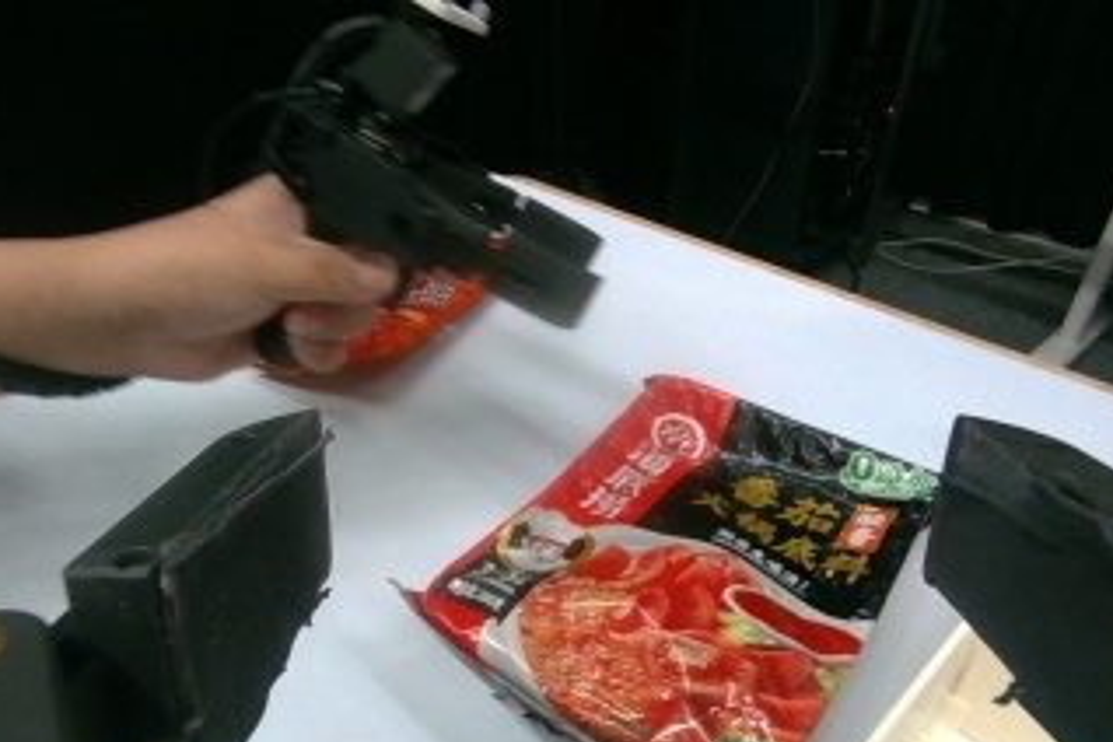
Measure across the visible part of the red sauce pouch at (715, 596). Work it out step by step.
Physical size ≈ 13.7 cm
Opposite edges: (528, 501), (850, 664)
Size in the image = sqrt((850 - 528)^2 + (664 - 501)^2) = 361 px
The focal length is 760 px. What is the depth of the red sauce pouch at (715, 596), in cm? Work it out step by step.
Distance = focal length * physical size / size in the image = 760 * 13.7 / 361 = 28.8 cm
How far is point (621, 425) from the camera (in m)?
0.37
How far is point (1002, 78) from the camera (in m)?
1.87
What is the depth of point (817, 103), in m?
1.53
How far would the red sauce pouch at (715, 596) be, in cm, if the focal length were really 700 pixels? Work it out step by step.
Distance = focal length * physical size / size in the image = 700 * 13.7 / 361 = 26.6 cm
